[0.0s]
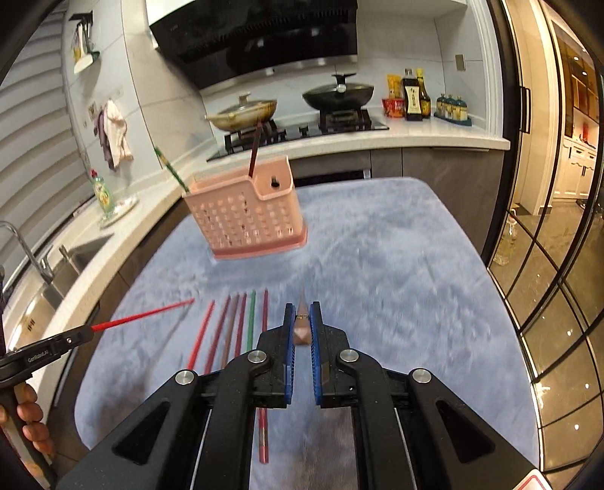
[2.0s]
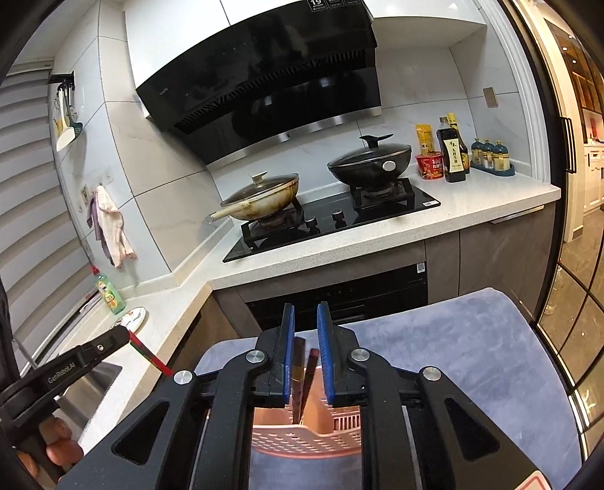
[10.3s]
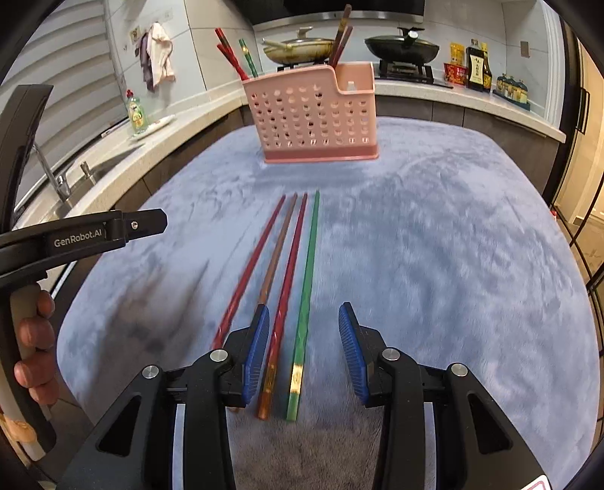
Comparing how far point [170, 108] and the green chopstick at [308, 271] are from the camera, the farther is point [170, 108].
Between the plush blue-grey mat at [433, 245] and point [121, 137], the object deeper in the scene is point [121, 137].
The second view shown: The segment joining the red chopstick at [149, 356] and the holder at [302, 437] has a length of 173 millimetres.
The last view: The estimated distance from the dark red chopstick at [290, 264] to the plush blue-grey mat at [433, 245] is 132 millimetres.
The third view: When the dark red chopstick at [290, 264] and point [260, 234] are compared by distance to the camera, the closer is the dark red chopstick at [290, 264].
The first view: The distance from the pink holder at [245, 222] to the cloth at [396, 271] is 245 millimetres.
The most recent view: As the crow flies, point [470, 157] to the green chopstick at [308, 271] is 343 millimetres.
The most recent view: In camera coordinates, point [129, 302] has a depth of 207 millimetres.
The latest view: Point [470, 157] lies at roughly 295 millimetres from the camera.
